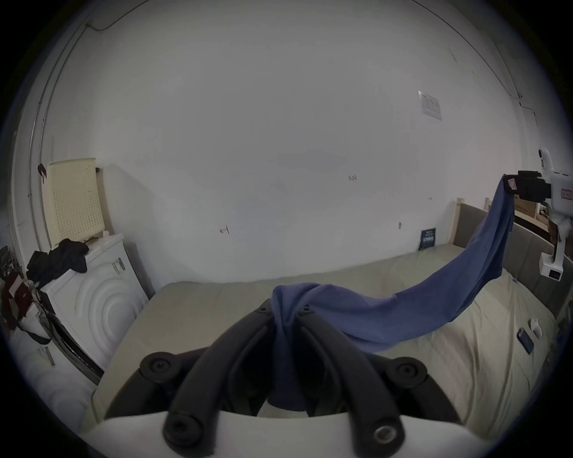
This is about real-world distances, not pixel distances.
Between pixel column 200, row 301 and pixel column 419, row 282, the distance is 1024mm.
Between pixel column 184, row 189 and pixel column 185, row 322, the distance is 596mm.
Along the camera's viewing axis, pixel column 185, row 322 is 526mm out.
